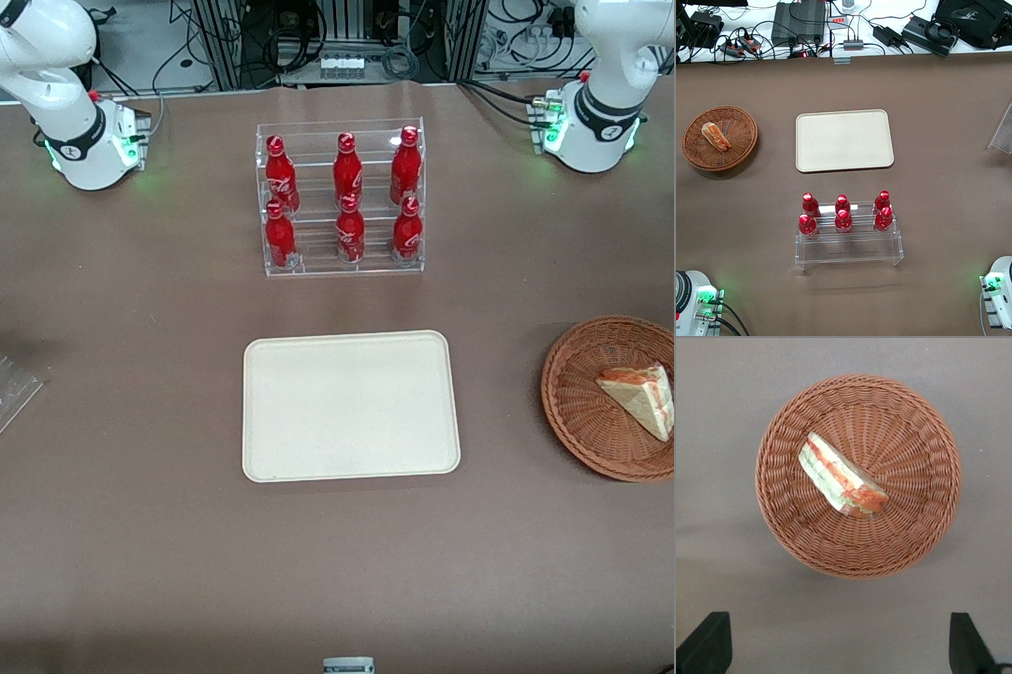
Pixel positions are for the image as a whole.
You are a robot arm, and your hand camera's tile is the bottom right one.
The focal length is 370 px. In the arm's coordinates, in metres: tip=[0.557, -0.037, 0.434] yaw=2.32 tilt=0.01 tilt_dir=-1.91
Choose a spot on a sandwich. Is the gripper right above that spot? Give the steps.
Sandwich: at (840, 476)
Where the gripper would land: (861, 500)
Gap right in the picture ≈ -0.027 m
Gap up in the picture ≈ 0.033 m
Picture right, in the arm's axes = (cos(yaw), sin(yaw)) = (cos(2.32), sin(2.32)) = (-0.681, 0.732)
Picture up, in the arm's axes = (-sin(yaw), cos(yaw)) = (-0.732, -0.681)
Move = gap right × picture right + gap up × picture up = -0.027 × (-0.681, 0.732) + 0.033 × (-0.732, -0.681) = (-0.006, -0.042) m
New position = tip + move = (0.557, -0.037) + (-0.006, -0.042) = (0.551, -0.079) m
Distance to move = √((-0.006)² + (-0.042)²) = 0.042 m
Lined up (within 0.02 m)? 0.042 ≥ 0.02, so no
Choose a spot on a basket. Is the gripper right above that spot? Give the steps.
Basket: at (897, 425)
Where the gripper would land: (861, 500)
Gap right in the picture ≈ 0.054 m
Gap up in the picture ≈ 0.099 m
Picture right, in the arm's axes = (cos(yaw), sin(yaw)) = (cos(2.32), sin(2.32)) = (-0.681, 0.732)
Picture up, in the arm's axes = (-sin(yaw), cos(yaw)) = (-0.732, -0.681)
Move = gap right × picture right + gap up × picture up = 0.054 × (-0.681, 0.732) + 0.099 × (-0.732, -0.681) = (-0.109, -0.028) m
New position = tip + move = (0.557, -0.037) + (-0.109, -0.028) = (0.448, -0.065) m
Distance to move = √((-0.109)² + (-0.028)²) = 0.113 m
Lined up (within 0.02 m)? 0.113 ≥ 0.02, so no
